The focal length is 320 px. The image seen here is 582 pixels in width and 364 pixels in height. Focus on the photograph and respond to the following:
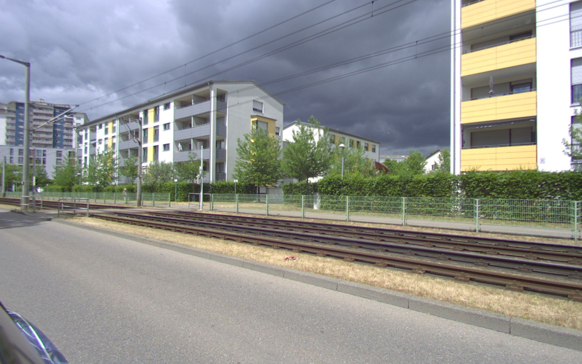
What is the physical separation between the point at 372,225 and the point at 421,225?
184 centimetres

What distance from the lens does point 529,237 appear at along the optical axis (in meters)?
9.63

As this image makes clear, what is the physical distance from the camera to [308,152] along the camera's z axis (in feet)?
72.2

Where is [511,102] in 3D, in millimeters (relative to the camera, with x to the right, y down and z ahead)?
(11763, -4118, 17036)

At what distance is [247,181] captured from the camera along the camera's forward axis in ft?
111

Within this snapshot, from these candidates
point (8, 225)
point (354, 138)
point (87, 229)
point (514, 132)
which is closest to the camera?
point (87, 229)

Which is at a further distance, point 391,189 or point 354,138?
point 354,138

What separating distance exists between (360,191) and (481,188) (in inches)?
253

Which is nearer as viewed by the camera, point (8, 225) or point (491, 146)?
point (8, 225)

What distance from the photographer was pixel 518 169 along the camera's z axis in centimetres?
1454

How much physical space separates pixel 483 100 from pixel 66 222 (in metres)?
21.3

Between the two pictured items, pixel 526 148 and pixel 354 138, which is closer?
pixel 526 148

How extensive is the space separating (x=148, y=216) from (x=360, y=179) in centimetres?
1267

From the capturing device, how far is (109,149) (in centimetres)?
4789

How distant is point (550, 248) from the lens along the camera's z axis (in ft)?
28.2

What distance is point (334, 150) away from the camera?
2360cm

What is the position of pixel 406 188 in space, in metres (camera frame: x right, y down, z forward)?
(6.31, 0.36, 17.58)

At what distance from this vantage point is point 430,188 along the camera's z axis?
1669 cm

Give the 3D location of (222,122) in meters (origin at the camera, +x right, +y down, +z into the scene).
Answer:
(-8.43, -7.06, 39.08)

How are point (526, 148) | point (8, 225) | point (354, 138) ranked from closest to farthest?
point (8, 225), point (526, 148), point (354, 138)

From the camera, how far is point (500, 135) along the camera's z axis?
19.2 m

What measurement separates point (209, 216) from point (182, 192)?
16.5m

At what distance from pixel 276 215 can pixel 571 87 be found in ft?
51.4
